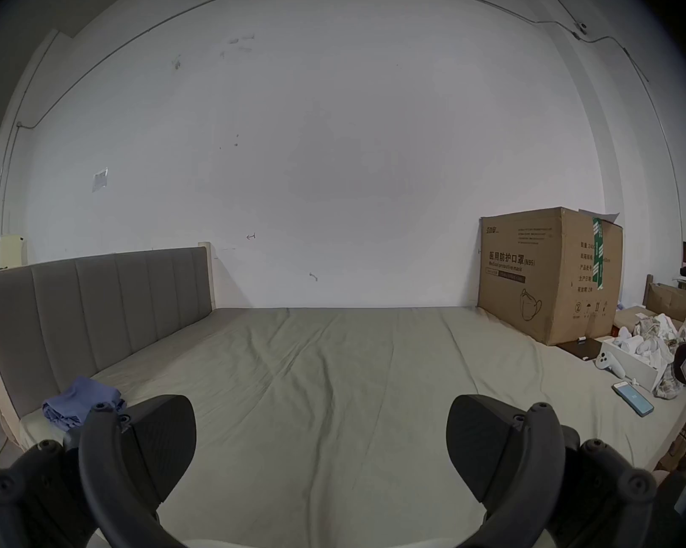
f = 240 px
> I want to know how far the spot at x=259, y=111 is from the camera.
45.3 in
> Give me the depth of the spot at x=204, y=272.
45.4 in
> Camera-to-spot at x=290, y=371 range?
23.4 in
